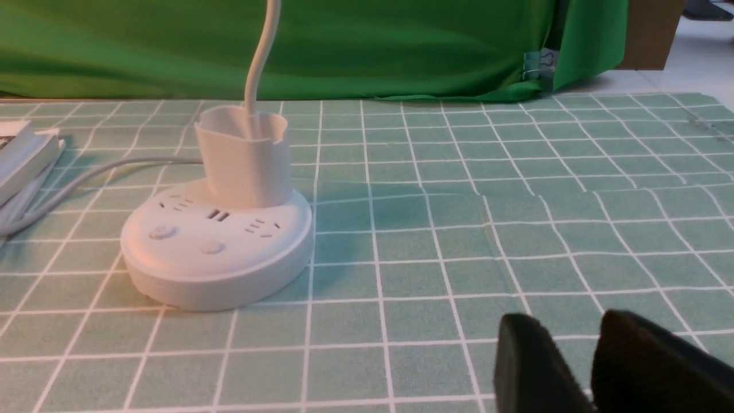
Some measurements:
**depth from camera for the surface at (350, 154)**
About 21 inches from the camera.

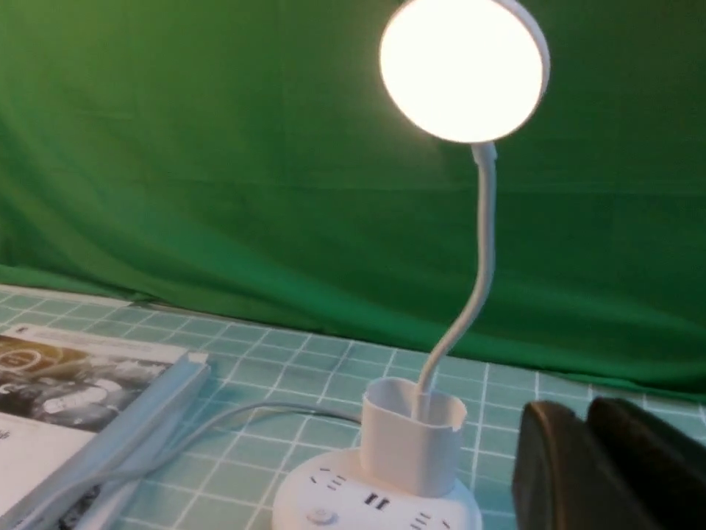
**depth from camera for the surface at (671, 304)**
About 25 inches from the camera.

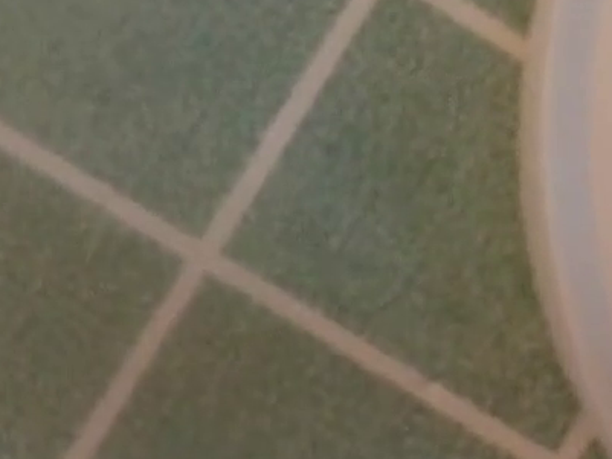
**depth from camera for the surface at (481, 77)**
About 6 inches from the camera.

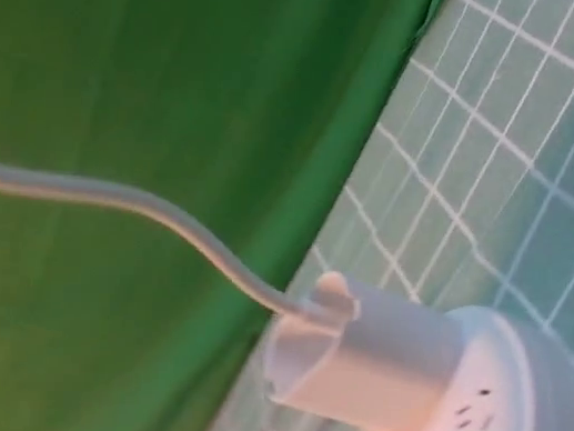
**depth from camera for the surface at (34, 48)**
About 25 inches from the camera.

